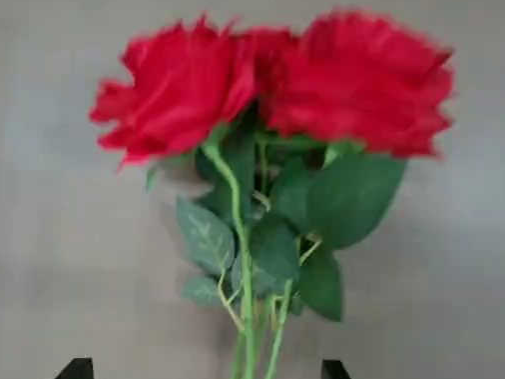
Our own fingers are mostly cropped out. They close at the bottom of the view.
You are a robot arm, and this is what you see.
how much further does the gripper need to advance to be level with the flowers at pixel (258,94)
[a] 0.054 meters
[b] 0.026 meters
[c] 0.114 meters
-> a
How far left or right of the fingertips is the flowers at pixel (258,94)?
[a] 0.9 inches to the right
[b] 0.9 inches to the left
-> a
